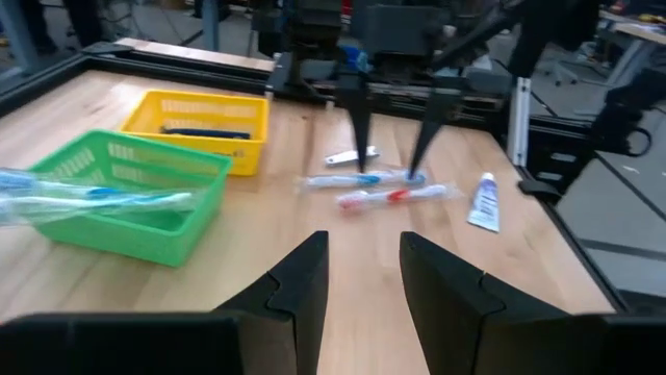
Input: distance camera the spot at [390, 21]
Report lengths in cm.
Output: The distance from the camera to the spot at [390, 21] is 24.0 centimeters.
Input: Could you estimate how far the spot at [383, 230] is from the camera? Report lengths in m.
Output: The spot at [383, 230] is at a depth of 0.375 meters.
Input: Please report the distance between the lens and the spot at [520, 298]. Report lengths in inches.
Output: Looking through the camera, the spot at [520, 298] is about 2.5 inches away.
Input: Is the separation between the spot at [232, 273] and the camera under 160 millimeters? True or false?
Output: False.
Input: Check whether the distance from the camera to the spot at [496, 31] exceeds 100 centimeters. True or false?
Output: False.
